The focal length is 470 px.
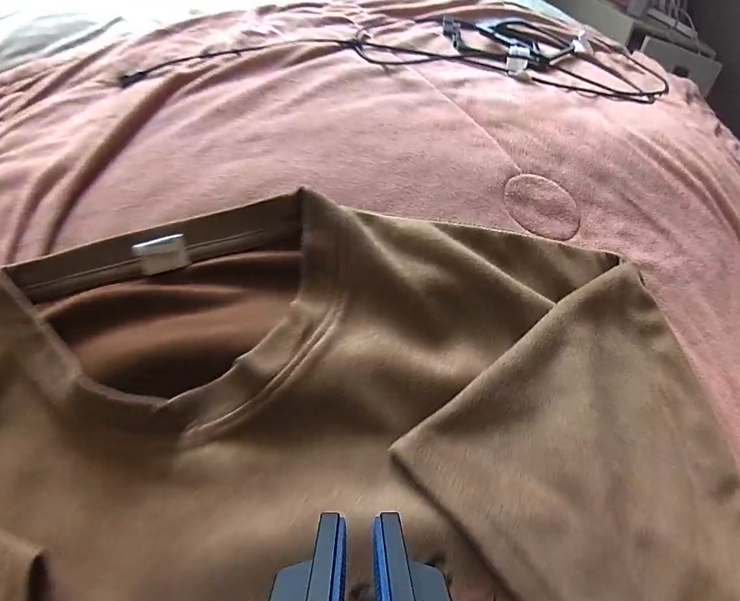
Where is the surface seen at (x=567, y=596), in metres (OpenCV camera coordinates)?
(0.082, 0.113, 0.149)

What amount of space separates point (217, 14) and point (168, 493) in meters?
0.522

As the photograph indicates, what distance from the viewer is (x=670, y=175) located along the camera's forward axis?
1.037ft

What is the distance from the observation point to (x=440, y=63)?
40.4 cm

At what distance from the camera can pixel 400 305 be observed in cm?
22.5

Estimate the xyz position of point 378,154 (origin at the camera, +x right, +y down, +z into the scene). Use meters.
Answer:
(0.006, -0.095, 0.295)

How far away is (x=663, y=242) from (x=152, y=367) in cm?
32.3

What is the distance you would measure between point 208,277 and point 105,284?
0.189 ft

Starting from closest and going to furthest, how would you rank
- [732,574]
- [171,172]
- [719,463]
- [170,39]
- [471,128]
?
[732,574]
[719,463]
[171,172]
[471,128]
[170,39]

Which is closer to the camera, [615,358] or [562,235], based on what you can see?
[615,358]

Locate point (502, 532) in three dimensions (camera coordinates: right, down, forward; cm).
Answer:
(5.4, 9.0, 16.6)

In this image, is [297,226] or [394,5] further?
[394,5]

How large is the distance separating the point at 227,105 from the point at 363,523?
302 millimetres

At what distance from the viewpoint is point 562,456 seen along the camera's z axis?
18.7 cm

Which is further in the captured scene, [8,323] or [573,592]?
[8,323]

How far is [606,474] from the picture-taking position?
18.2 centimetres

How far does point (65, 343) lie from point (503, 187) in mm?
268

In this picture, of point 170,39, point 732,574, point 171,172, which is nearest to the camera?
point 732,574

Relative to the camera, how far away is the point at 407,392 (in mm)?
202

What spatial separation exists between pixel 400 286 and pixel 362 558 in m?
0.125

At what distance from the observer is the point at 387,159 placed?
0.962 ft

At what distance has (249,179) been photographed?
272 millimetres

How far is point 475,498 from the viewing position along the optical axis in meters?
0.175
